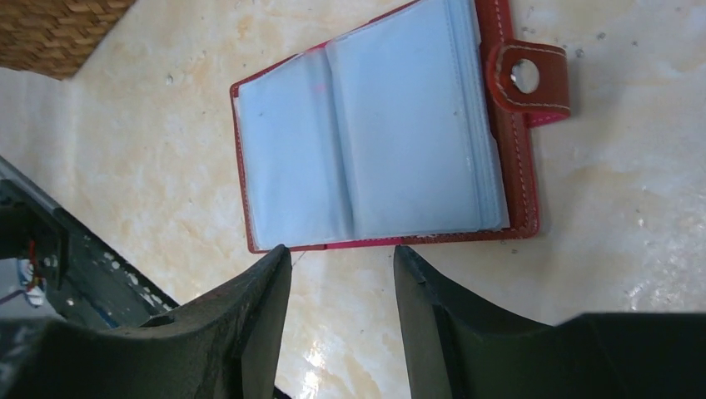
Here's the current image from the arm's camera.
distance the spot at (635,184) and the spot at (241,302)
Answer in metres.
0.130 m
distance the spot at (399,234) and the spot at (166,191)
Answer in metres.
0.200 m
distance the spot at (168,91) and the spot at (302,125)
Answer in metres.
0.141 m
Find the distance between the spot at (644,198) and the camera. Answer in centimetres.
11.9 cm
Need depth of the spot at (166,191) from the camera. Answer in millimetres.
274 mm
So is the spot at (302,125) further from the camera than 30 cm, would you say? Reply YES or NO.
NO
